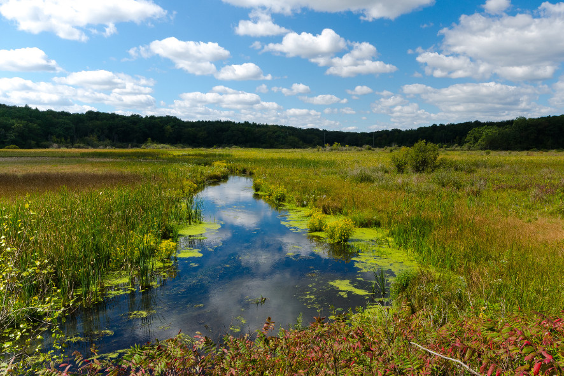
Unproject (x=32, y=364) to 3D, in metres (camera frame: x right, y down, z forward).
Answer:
(-3.03, 2.14, 3.71)

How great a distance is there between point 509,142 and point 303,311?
261ft

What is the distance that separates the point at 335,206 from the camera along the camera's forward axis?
43.2ft

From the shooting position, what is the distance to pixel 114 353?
430cm

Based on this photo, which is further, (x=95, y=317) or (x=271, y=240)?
(x=271, y=240)

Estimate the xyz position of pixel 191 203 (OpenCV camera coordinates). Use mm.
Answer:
(-3882, 686, 13203)

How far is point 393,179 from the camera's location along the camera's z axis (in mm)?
17875

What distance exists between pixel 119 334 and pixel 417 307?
192 inches

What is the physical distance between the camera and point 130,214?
32.7ft

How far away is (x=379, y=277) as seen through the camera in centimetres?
689

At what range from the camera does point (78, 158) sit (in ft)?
126

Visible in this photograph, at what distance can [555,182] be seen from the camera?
49.9 ft

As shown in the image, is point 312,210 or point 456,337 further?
point 312,210

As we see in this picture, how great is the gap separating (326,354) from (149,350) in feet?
5.98

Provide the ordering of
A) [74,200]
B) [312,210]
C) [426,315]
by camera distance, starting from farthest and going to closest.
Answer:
[312,210] > [74,200] > [426,315]

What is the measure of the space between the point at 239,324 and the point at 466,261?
5040 millimetres

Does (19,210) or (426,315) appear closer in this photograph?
(426,315)

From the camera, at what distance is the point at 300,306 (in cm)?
565

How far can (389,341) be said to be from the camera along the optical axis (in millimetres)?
3162

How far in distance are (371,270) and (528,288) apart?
3019 mm

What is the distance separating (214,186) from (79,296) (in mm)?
16384

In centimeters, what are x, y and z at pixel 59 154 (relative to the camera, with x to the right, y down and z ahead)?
(-3291, -499, 4531)

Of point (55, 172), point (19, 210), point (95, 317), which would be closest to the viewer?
point (95, 317)
